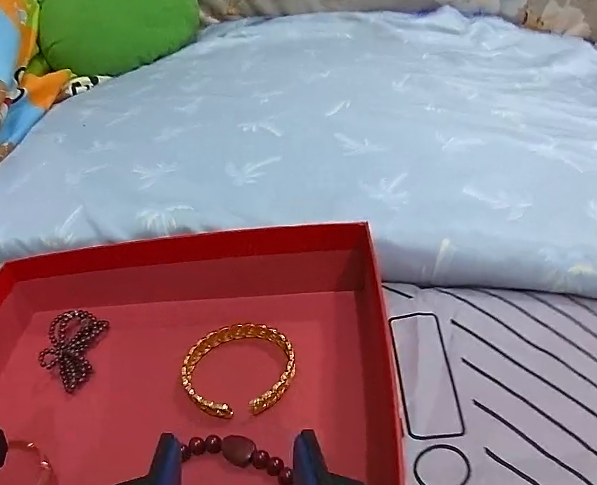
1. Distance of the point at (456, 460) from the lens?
6.5 inches.
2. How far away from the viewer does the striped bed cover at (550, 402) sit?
7.2 inches.
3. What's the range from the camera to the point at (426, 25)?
30.3 inches.
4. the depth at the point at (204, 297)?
10.3 inches.
